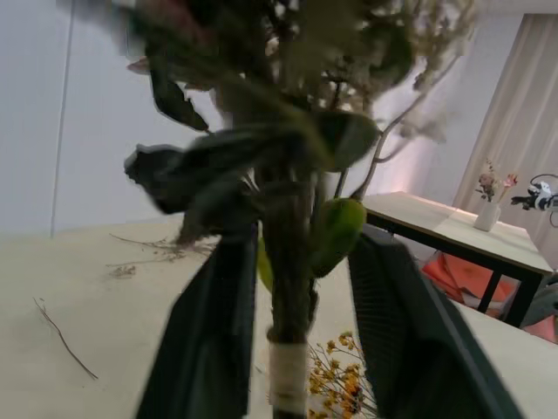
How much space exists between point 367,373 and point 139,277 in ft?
1.28

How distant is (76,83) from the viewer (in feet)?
1.52

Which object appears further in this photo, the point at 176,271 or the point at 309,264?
the point at 176,271

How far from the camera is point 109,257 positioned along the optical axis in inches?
17.58

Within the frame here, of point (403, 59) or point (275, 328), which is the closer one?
point (403, 59)

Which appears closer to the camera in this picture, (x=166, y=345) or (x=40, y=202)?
(x=166, y=345)

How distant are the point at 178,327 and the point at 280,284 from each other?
0.119ft

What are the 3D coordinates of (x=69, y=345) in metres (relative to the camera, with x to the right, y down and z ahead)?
(-0.178, 0.116, 0.292)

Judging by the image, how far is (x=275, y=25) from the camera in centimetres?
7.8

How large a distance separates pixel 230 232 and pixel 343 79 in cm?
4.5

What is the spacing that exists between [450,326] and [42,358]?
12.58 inches

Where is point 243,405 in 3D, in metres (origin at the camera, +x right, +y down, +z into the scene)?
(-0.008, 0.045, 0.078)

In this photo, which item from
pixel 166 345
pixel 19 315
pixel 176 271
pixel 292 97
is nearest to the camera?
pixel 166 345

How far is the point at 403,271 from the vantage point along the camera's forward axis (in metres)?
0.07

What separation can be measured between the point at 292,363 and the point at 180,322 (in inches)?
1.80

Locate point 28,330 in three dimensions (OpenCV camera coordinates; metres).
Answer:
(-0.216, 0.105, 0.295)

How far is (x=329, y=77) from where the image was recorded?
80mm

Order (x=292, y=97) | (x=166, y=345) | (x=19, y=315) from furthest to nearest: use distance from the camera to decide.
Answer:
(x=19, y=315) → (x=292, y=97) → (x=166, y=345)

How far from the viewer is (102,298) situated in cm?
36.4

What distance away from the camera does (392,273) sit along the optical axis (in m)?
0.07

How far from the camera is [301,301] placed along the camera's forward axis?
9.6 centimetres

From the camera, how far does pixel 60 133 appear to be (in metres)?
0.47
